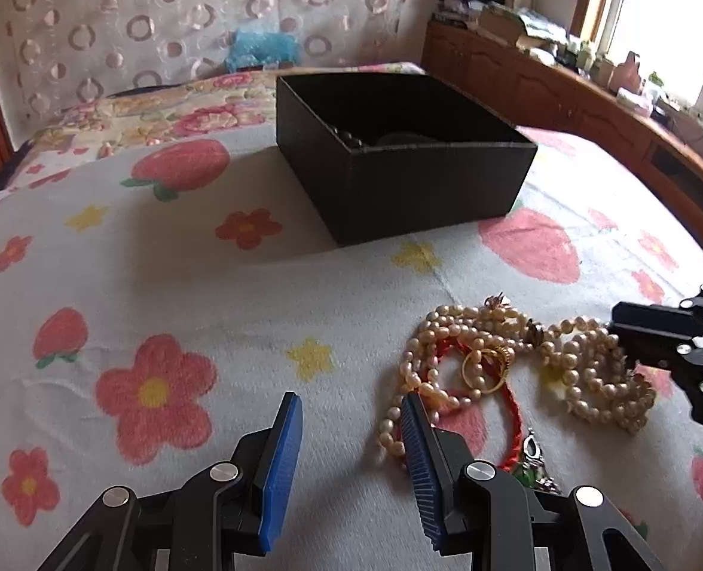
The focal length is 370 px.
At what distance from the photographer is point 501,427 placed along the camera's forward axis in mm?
132

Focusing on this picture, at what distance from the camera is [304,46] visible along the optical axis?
168.7 centimetres

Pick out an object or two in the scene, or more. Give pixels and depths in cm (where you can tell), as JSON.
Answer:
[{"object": "red cord bracelet", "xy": [516, 416]}, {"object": "wooden cabinet", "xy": [621, 113], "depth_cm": 94.6}, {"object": "round table", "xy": [173, 293], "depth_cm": 16.1}, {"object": "black open box", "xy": [413, 173], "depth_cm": 17.2}, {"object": "gold ring", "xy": [484, 367]}]

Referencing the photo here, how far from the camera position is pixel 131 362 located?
134 millimetres

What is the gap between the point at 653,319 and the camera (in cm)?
15.0

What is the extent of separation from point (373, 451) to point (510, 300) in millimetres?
107

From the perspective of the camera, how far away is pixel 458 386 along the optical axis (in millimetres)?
143

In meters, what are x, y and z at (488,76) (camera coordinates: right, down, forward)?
(0.669, -1.051, 1.524)

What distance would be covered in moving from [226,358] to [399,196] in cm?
11.2

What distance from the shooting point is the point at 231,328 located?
0.15 meters

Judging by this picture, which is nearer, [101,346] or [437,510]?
[437,510]

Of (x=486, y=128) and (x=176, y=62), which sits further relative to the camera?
(x=176, y=62)

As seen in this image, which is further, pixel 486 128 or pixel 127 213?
pixel 486 128

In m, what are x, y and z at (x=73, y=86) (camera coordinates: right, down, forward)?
(-1.434, -1.069, 1.293)

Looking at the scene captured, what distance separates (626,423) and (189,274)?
22.7 centimetres

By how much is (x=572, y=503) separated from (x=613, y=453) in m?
0.10

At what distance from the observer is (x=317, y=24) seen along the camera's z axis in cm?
161.6

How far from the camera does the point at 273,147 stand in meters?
0.26
